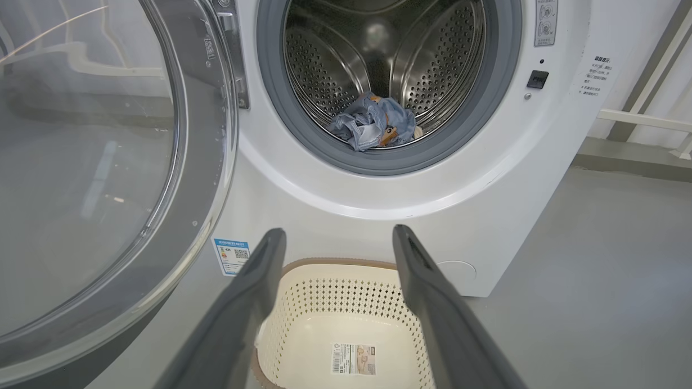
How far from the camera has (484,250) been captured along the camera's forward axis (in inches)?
19.73

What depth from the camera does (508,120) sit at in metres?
0.374

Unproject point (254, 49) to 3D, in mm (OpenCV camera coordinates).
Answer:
(-117, -186, 338)

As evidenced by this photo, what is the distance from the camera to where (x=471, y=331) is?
6.3 centimetres

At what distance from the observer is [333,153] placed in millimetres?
422

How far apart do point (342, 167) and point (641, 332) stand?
0.715m

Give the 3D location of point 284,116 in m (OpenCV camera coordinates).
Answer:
(-0.089, -0.113, 0.387)

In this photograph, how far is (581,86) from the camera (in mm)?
327

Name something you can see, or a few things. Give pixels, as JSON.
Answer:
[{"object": "washing machine door", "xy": [207, 158]}]

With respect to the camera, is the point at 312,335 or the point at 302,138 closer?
the point at 302,138

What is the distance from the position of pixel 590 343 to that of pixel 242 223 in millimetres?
707

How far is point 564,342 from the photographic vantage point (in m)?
0.518

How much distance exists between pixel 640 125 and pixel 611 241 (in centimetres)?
92.1

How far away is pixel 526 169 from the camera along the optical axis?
398 mm

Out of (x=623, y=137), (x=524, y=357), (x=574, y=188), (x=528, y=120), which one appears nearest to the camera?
(x=528, y=120)

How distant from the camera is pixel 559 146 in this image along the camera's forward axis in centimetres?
37.5

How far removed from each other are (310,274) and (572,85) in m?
0.483

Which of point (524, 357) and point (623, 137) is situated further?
point (623, 137)
